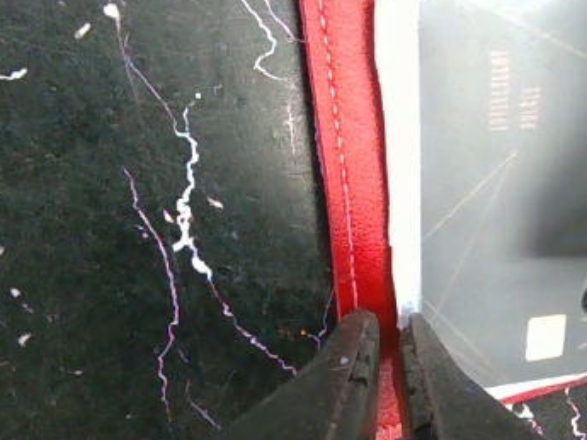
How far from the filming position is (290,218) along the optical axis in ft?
0.46

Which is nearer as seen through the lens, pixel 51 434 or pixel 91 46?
pixel 91 46

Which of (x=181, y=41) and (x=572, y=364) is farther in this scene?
(x=572, y=364)

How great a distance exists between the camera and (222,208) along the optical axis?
0.449 ft

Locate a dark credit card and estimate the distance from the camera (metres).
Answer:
(540, 148), 0.138 metres

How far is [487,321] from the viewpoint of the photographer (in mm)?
150

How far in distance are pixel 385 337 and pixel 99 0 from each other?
81 millimetres

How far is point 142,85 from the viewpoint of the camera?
127mm

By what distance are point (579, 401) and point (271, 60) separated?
0.11m

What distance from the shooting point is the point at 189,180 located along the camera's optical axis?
13.4 cm

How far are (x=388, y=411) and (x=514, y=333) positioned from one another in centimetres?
3.2

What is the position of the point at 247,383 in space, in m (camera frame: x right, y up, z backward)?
(-0.008, -0.032, -0.146)

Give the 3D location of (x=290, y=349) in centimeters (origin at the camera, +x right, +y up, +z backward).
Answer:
(0.0, -2.6, -14.9)

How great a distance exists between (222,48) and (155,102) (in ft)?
0.05

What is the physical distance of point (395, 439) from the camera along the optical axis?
0.16 meters

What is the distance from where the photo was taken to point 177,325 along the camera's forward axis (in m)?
0.14

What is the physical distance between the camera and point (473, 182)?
0.14 metres
